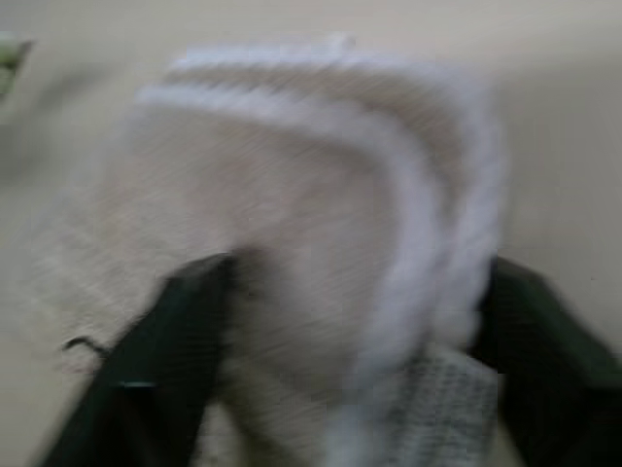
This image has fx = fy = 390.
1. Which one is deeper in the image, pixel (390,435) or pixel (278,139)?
pixel (278,139)
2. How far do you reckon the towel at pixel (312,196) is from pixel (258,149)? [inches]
approximately 0.9 inches
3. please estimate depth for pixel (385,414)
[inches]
approximately 2.7 inches
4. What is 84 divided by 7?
84 divided by 7 is 12.
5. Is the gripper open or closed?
Open
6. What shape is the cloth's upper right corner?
The cloth's upper right corner is rounded.
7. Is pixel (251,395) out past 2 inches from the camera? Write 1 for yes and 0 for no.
1
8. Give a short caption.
Blurry folded beige cloth with white edging
